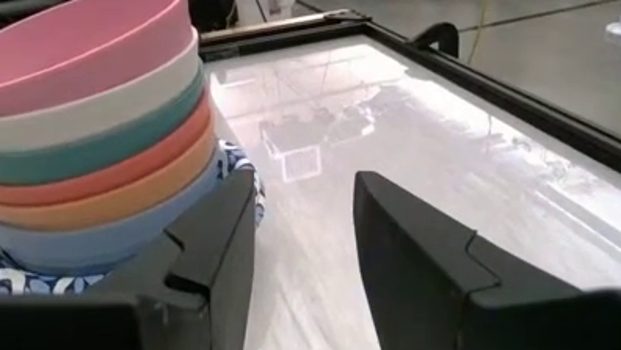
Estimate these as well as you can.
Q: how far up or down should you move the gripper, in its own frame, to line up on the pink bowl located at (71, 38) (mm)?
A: down: 23
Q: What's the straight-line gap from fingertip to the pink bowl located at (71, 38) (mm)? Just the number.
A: 289
